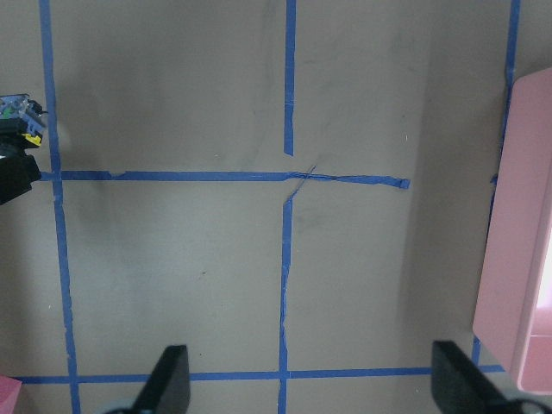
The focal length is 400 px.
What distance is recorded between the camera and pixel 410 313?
1.542 feet

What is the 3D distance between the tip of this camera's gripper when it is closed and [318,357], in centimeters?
33.6

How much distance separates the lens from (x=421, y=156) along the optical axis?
437 mm

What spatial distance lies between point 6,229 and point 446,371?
1.478ft

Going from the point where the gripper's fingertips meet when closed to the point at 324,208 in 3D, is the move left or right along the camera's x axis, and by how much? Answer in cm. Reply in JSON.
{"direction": "right", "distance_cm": 4.0}

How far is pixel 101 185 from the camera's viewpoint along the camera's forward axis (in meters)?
0.421

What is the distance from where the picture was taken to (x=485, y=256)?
46.1cm

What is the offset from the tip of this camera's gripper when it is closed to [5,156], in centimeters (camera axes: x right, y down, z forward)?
(-19.7, -9.3, 11.1)

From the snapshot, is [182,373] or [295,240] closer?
[182,373]

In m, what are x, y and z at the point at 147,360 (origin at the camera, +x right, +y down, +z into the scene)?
(-0.148, 0.175, 0.460)

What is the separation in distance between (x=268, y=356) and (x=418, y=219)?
0.768ft

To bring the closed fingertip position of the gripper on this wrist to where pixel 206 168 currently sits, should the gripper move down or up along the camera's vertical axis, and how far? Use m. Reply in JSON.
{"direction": "up", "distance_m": 0.100}

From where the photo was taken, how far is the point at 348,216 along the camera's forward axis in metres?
0.444

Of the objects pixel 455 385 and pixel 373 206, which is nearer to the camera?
pixel 455 385

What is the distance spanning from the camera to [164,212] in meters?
0.430

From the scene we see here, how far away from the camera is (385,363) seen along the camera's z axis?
480 mm

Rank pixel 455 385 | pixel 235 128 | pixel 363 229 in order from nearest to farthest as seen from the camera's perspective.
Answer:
pixel 455 385 < pixel 235 128 < pixel 363 229

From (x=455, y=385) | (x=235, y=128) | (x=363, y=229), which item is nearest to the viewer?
(x=455, y=385)

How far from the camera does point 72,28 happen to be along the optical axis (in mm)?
391

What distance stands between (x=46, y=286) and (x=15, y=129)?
208 millimetres

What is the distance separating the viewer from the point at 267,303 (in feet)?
1.498

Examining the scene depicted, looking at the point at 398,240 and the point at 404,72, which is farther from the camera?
the point at 398,240

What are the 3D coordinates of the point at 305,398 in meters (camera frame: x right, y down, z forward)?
(0.035, 0.229, 0.481)

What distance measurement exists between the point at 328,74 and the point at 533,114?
0.670 feet

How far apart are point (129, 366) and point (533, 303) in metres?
0.427

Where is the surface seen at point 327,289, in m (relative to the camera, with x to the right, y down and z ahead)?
(0.057, 0.092, 0.458)

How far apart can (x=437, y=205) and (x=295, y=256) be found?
0.169 m
